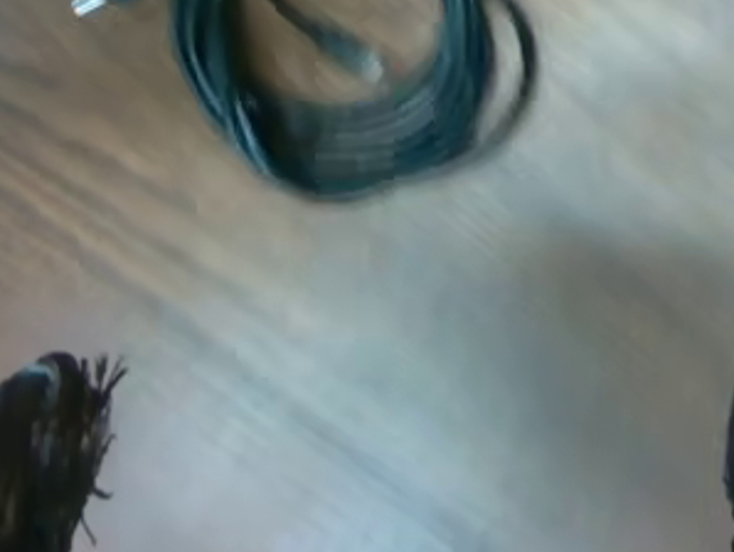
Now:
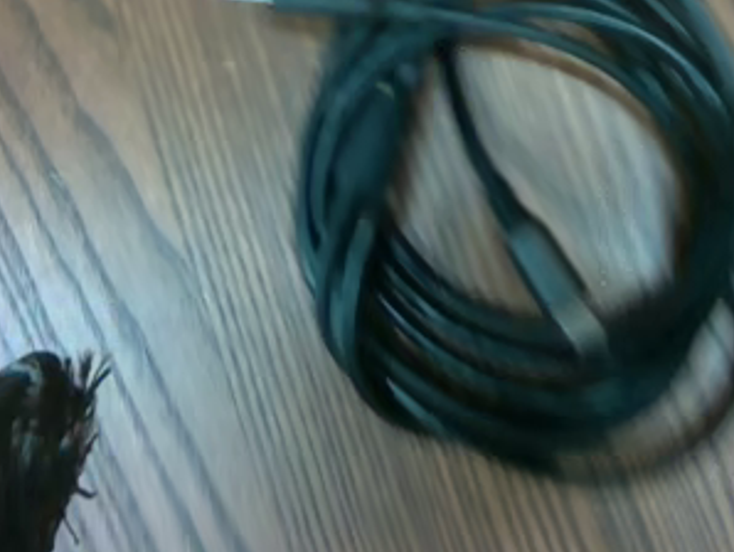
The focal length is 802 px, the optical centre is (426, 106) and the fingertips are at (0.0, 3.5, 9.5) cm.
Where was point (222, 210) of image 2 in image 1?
[178, 146]
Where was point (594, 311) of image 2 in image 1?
[420, 72]
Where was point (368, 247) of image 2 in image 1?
[261, 112]
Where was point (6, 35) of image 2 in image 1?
[2, 125]
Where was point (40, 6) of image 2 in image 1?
[10, 96]
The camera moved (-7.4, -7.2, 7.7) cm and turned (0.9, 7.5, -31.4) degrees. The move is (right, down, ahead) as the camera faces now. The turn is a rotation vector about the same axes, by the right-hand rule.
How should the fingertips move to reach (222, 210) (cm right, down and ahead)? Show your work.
In image 1: (178, 146)
Lens distortion: small
Corrected for the turn = (178, 146) rotated by (-0.9, -7.5, 31.4) degrees = (76, -11)
Disparity in y = -11 - 210 = -221 px
Pixels from centre = -11 - 106 = -117 px
Depth = (focal length · move down - pixels from centre · move ahead) / disparity = (802 · (-7.2) - (-117) · 7.7) / (-221) = (-5774.4 - (-900.9)) / (-221) = -4873.5 / (-221) = 22.1 cm
Right of the camera = (x - centre x) · depth / focal length = (222 - 426) · 22.1 / 802 = -5.6 cm
Down from the camera = (y - centre y) · depth / focal length = (210 - 106) · 22.1 / 802 = 2.9 cm
Offset = (right, down, depth) - fingertips = (-5.6, 2.9, 22.1) - (0.0, 3.5, 9.5) = (-5.6, -0.6, 12.6) cm
If I closed now, would that point be between the fingertips? no
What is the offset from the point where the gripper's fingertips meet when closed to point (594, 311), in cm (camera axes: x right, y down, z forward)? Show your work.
In image 1: (420, 72)
Lens distortion: small
Corrected for the turn = (420, 72) rotated by (-0.9, -7.5, 31.4) degrees = (335, 57)
Disparity in x = 335 - 594 = -259 px
Pixels from centre = 335 - 426 = -91 px
Depth = (focal length · move right - pixels from centre · move ahead) / disparity = (802 · (-7.4) - (-91) · 7.7) / (-259) = (-5934.8 - (-700.7)) / (-259) = -5234.1 / (-259) = 20.2 cm
Right of the camera = (x - centre x) · depth / focal length = (594 - 426) · 20.2 / 802 = 4.2 cm
Down from the camera = (y - centre y) · depth / focal length = (311 - 106) · 20.2 / 802 = 5.2 cm
Offset = (right, down, depth) - fingertips = (4.2, 5.2, 20.2) - (0.0, 3.5, 9.5) = (4.2, 1.7, 10.7) cm
If I closed now, would that point be between the fingertips? no
